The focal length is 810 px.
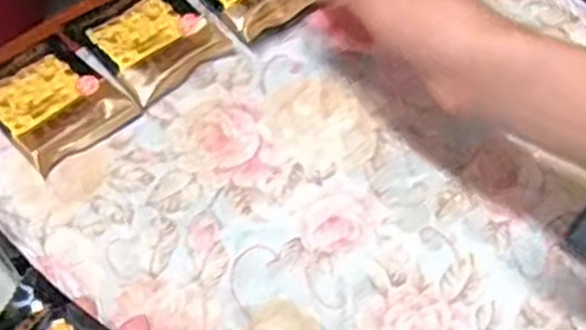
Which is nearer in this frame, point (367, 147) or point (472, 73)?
point (472, 73)

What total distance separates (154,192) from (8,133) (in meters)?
0.094

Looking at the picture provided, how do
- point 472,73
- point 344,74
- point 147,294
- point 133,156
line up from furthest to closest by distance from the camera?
point 344,74 → point 133,156 → point 147,294 → point 472,73

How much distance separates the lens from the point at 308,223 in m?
0.484

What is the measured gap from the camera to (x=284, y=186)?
49.7 centimetres

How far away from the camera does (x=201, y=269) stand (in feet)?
1.512

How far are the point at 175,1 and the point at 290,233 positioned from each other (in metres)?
0.186

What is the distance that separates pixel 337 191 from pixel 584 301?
0.520ft

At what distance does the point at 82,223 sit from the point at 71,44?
13.7cm

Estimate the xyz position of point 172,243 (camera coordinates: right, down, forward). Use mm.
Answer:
(-70, 45, 468)

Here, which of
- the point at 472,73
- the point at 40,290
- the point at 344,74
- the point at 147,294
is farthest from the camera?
the point at 344,74

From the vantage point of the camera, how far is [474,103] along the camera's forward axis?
40.6cm

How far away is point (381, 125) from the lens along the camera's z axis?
529mm

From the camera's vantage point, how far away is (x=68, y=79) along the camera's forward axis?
0.507 metres

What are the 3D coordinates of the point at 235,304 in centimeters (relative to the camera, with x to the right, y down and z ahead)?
(-3.2, 7.8, 45.2)

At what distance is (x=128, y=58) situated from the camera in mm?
521

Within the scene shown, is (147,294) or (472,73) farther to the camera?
(147,294)

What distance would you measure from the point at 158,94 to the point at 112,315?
151 millimetres

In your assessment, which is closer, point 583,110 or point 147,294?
point 583,110

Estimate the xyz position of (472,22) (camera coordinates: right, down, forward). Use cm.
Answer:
(8.9, -7.0, 39.8)

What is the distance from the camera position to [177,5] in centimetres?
55.0

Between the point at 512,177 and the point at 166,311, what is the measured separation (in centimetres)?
23.3

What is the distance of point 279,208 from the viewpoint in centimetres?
48.8
